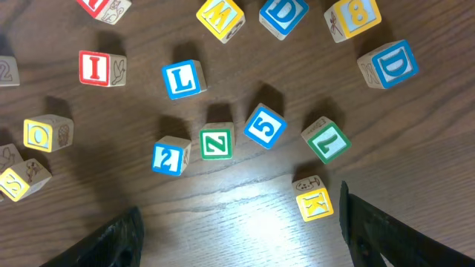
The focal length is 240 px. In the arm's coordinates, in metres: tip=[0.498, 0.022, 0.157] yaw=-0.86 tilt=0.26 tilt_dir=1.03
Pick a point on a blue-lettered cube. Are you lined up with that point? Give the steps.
Blue-lettered cube: pixel (266, 125)
Spot straight below the gripper: (248, 137)
Error right in the picture ~ 0.017 m
Error up in the picture ~ 0.018 m
Picture right, in the arm's axes = (cos(yaw), sin(yaw)) = (cos(-0.86), sin(-0.86)) = (0.652, -0.758)
Picture up, in the arm's axes = (-sin(yaw), cos(yaw)) = (0.758, 0.652)
Move = error right * picture right + error up * picture up = 0.017 * (0.652, -0.758) + 0.018 * (0.758, 0.652) = (0.025, -0.001) m
New position = tip + move = (0.498, 0.022) + (0.025, -0.001) = (0.523, 0.021) m
Distance to move = sqrt(0.025**2 + (-0.001)**2) = 0.025 m
Lined up (within 0.02 m)? 0.025 >= 0.02, so no
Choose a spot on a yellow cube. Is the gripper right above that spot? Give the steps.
Yellow cube: pixel (310, 192)
Spot straight below the gripper: (248, 137)
Error right in the picture ~ 0.062 m
Error up in the picture ~ -0.046 m
Picture right, in the arm's axes = (cos(yaw), sin(yaw)) = (cos(-0.86), sin(-0.86)) = (0.652, -0.758)
Picture up, in the arm's axes = (-sin(yaw), cos(yaw)) = (0.758, 0.652)
Move = error right * picture right + error up * picture up = 0.062 * (0.652, -0.758) + (-0.046) * (0.758, 0.652) = (0.006, -0.077) m
New position = tip + move = (0.498, 0.022) + (0.006, -0.077) = (0.504, -0.055) m
Distance to move = sqrt(0.006**2 + (-0.077)**2) = 0.077 m
Lined up (within 0.02 m)? 0.077 >= 0.02, so no
